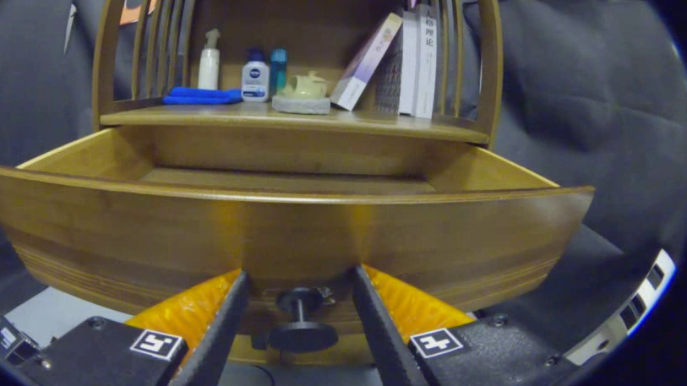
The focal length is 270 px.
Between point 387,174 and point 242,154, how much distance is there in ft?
0.832

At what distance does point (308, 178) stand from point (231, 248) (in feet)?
1.030

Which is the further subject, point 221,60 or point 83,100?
point 83,100

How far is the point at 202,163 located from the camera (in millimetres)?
412

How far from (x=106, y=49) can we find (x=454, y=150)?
21.19 inches

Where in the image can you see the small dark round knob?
(302, 326)

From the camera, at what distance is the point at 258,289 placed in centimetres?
14.9

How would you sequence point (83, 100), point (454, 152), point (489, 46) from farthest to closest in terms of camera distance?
1. point (83, 100)
2. point (454, 152)
3. point (489, 46)

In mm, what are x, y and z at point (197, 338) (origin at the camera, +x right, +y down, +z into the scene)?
(-49, 63, 74)

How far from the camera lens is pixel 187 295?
102 mm

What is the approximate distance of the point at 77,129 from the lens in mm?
689

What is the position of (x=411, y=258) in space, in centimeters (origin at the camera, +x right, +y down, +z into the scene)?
(4.2, 4.6, 15.8)

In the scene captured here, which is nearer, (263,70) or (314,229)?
(314,229)

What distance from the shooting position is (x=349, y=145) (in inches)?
17.36

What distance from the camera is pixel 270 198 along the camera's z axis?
124 mm

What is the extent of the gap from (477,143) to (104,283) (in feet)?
1.456

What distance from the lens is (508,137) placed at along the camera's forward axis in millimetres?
893

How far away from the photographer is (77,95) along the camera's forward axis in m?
0.625
